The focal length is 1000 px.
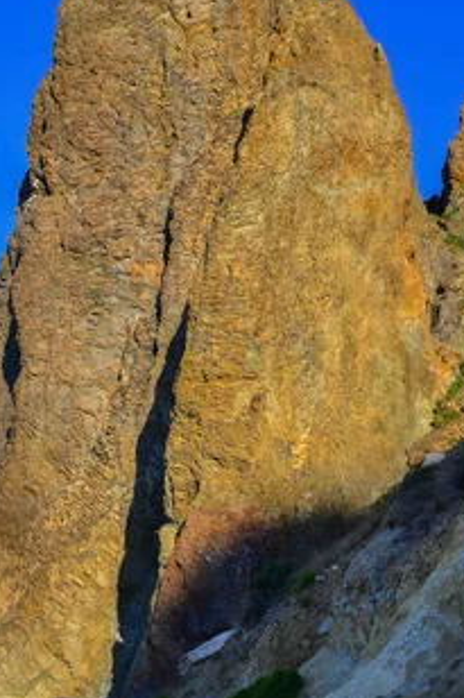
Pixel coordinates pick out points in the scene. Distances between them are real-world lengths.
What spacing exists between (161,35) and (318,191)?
35.2 feet

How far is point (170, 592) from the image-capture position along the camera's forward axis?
2826 centimetres

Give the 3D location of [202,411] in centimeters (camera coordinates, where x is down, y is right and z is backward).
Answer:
(187, -87, -2994)

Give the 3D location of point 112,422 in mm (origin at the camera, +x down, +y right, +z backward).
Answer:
(2589, -4183, -35292)

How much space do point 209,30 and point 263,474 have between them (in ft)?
59.4

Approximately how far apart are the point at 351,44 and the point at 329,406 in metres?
13.8

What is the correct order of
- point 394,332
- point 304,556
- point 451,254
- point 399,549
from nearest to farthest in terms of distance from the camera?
point 399,549 → point 304,556 → point 394,332 → point 451,254

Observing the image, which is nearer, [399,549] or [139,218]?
[399,549]

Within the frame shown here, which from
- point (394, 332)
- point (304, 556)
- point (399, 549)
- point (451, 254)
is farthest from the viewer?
point (451, 254)

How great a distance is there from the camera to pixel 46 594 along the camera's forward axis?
3384 centimetres

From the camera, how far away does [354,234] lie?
3290 cm

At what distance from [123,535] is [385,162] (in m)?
15.7

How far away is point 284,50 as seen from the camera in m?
34.6

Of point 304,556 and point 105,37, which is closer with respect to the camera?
point 304,556

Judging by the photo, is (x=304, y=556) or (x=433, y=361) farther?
(x=433, y=361)

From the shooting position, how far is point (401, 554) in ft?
63.2

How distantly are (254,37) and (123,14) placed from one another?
17.7ft

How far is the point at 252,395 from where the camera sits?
29.9 meters

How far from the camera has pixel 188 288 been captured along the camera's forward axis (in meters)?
34.5

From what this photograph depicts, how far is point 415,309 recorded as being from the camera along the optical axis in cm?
3483

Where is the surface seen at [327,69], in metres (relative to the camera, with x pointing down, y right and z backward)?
(-9.39, 3.22, -34.04)

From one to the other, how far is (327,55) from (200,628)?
1952 centimetres

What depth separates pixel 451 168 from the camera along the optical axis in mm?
51594
